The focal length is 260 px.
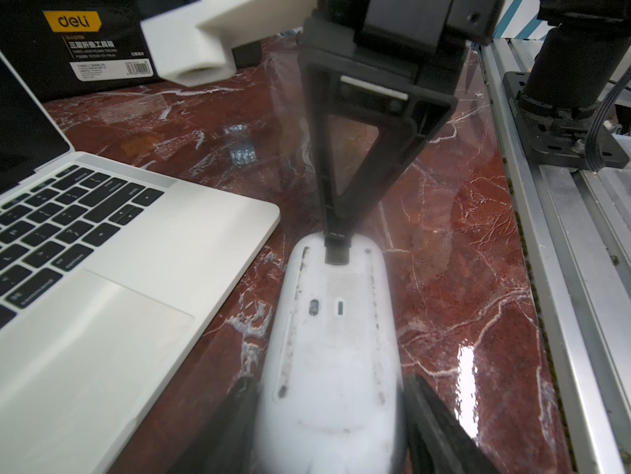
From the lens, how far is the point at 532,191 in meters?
0.195

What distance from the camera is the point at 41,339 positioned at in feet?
0.439

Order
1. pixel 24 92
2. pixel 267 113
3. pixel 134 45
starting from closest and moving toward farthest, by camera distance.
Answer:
1. pixel 24 92
2. pixel 267 113
3. pixel 134 45

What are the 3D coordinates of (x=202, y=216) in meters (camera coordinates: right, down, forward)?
(-0.076, -0.013, 0.184)

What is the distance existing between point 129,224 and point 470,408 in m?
0.218

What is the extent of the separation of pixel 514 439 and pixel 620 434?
0.045 m

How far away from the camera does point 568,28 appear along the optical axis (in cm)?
21.5

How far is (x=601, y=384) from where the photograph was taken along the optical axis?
11.2 centimetres

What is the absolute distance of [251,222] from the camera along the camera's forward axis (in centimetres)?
17.7

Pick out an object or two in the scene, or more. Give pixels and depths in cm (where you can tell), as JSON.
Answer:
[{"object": "grey ribbed cable", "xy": [602, 119]}, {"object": "black base plate", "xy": [544, 135], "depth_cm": 22.6}]

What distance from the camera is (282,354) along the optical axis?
9.9 centimetres

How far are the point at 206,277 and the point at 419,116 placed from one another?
0.130 meters

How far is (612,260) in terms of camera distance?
0.509 ft

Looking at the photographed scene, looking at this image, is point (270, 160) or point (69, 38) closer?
point (270, 160)

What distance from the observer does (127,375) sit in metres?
0.120

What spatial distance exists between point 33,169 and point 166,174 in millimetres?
101

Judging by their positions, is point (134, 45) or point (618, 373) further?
point (134, 45)

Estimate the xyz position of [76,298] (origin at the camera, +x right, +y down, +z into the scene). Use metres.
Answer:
(-0.127, 0.031, 0.148)
